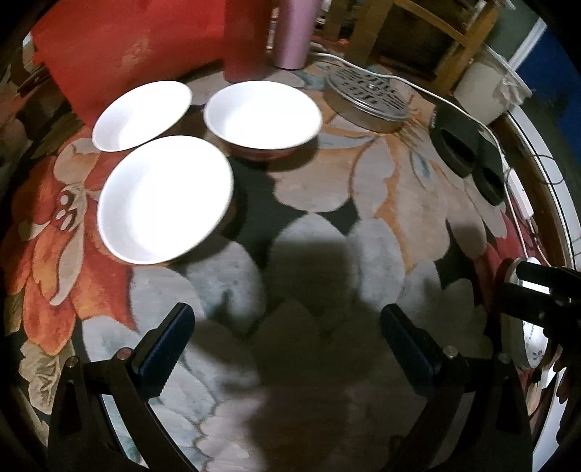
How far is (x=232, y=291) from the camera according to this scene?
172 millimetres

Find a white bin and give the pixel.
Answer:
(487, 90)

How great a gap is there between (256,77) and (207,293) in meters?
0.299

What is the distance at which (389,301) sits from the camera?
0.191 metres

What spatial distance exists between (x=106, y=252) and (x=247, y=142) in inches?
6.97

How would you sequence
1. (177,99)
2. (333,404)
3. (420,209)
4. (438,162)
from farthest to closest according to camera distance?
(438,162) → (420,209) → (177,99) → (333,404)

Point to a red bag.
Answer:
(120, 47)

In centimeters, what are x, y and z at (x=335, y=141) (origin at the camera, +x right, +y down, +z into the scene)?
(5.5, -12.1, 24.7)

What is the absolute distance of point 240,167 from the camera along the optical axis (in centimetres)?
21.1

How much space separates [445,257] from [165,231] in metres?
0.297

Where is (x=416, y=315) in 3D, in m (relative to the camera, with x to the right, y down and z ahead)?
(0.128, 0.074, 0.191)

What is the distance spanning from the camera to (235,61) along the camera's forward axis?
0.743 ft

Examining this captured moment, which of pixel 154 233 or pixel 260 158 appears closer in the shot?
pixel 154 233

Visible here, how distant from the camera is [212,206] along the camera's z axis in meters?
0.155

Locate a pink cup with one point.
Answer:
(294, 32)

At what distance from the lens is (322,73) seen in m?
0.308

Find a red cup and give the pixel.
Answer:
(247,39)

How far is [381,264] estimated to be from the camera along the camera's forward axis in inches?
7.97

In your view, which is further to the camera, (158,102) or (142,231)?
(158,102)

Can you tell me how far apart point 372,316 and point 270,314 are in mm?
91

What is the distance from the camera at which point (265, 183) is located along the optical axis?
0.686 ft
